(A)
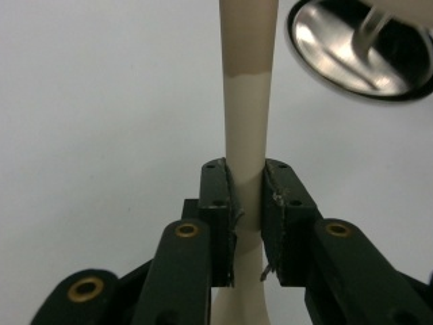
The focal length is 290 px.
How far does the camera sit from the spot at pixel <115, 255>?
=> Somewhere near 16.0 cm.
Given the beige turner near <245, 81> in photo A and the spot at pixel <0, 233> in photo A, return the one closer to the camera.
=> That's the beige turner near <245, 81> in photo A.
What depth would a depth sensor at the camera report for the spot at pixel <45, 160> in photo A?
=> I'd estimate 18.3 cm.
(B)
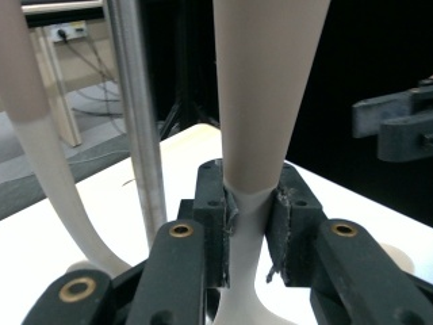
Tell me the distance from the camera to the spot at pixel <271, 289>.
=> Its depth is about 34.4 cm.
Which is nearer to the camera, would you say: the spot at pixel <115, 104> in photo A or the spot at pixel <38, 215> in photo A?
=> The spot at pixel <38, 215> in photo A is nearer the lens.
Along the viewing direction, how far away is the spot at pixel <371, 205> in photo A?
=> Roughly 18.8 cm from the viewpoint.
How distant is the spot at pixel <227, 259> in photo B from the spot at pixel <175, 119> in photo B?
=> I get 152.5 cm.
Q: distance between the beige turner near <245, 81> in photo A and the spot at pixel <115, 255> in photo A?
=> 12.8 cm
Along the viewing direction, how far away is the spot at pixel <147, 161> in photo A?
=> Roughly 18.8 cm.
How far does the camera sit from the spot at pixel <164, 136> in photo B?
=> Its depth is about 156.0 cm.
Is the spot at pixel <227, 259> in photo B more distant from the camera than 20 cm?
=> no
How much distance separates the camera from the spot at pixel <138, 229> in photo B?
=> About 41.0 cm from the camera.
